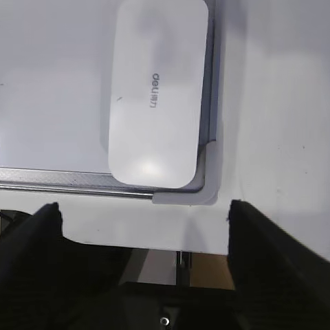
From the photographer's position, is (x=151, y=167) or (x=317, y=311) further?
(x=151, y=167)

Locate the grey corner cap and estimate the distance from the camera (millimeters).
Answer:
(200, 195), 247 millimeters

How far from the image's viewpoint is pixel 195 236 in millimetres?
270

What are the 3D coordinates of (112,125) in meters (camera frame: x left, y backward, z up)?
(0.036, -0.226, 0.027)

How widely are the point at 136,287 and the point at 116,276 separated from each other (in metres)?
0.020

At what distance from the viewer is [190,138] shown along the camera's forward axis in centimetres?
22.2

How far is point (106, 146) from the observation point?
0.262 meters

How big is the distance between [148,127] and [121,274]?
0.446ft

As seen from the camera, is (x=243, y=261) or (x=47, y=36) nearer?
(x=243, y=261)

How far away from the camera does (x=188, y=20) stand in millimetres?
218

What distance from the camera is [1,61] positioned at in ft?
0.874

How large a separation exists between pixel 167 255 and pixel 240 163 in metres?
0.095

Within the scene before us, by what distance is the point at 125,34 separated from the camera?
22.1 centimetres

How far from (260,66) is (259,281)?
0.633 ft

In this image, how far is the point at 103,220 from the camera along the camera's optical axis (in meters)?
0.276

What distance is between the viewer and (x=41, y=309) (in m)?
0.101

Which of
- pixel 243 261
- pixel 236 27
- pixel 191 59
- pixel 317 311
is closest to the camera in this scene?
pixel 317 311

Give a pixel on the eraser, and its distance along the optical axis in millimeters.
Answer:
(158, 93), 220 millimeters

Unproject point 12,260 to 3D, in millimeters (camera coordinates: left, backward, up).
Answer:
(37, -81, -23)
